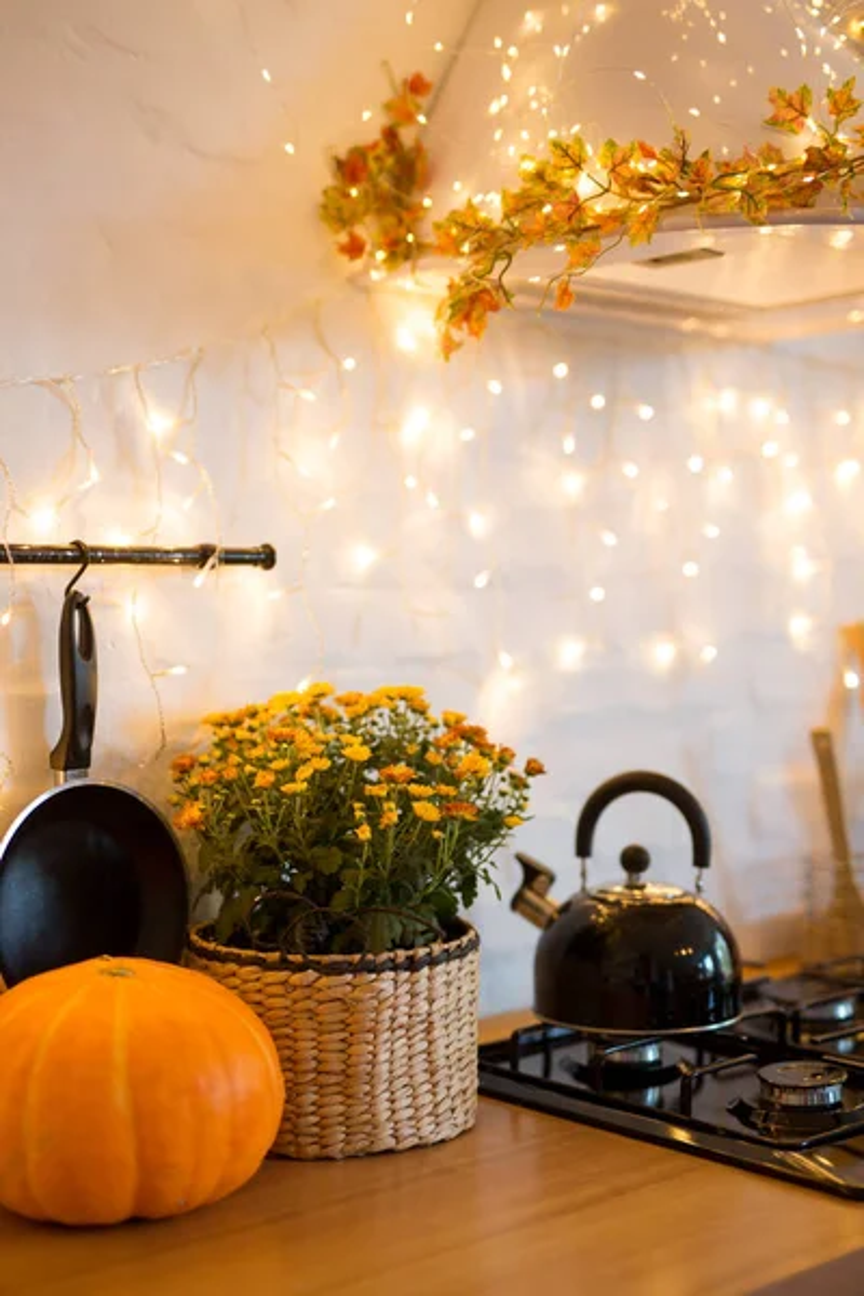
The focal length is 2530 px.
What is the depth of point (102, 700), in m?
2.28
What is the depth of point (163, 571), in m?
2.32
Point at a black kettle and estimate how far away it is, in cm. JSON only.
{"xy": [631, 936], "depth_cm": 231.7}
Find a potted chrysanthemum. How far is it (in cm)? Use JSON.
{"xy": [351, 901], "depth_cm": 212.4}
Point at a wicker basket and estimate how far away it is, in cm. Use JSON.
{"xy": [363, 1042], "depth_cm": 210.4}
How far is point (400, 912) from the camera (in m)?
2.11
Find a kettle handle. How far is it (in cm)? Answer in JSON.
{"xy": [657, 791], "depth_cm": 242.9}
